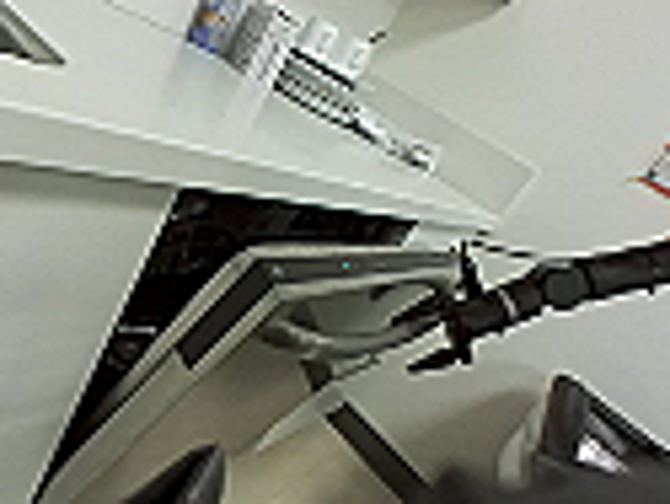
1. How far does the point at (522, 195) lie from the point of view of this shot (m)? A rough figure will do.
1.44
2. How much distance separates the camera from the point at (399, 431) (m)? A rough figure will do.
1.60
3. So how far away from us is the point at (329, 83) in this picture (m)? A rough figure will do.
1.12
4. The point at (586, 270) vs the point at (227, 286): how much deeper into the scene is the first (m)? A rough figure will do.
0.24
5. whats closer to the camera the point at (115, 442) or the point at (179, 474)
point at (179, 474)
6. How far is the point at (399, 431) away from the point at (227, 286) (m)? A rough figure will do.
1.28
